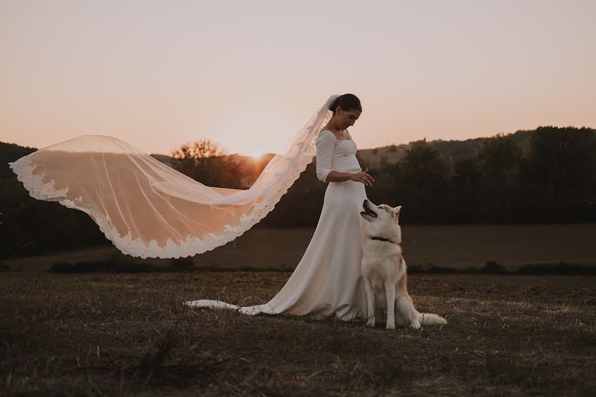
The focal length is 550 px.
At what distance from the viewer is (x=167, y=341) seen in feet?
18.0

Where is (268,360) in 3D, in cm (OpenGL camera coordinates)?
(-29, -159, -543)

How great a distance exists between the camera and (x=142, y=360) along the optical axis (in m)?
4.80

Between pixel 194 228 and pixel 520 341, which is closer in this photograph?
pixel 520 341

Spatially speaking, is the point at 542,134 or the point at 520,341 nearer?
the point at 520,341

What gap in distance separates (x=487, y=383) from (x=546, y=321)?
423cm

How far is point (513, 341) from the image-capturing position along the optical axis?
7066 mm

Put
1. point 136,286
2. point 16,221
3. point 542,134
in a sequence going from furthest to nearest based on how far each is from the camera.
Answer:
point 542,134 > point 16,221 > point 136,286

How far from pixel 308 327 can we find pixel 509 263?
2211cm

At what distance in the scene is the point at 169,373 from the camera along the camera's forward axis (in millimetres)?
4773

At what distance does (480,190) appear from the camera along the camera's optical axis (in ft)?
109

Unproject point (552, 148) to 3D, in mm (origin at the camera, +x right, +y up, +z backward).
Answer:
(16543, 3248, -35969)

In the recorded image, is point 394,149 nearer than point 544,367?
No

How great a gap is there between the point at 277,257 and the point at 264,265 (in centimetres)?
273

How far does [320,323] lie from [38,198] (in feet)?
14.5

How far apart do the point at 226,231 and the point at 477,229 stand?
26.7m

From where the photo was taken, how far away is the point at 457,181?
35.3 m

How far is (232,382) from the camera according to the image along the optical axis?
4.69 m

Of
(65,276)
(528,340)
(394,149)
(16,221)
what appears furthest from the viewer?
(394,149)

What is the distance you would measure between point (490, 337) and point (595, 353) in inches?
47.5

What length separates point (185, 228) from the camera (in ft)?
28.4

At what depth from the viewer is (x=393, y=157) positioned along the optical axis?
6075cm

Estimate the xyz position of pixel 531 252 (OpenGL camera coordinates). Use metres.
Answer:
(12.19, -2.82, -28.91)
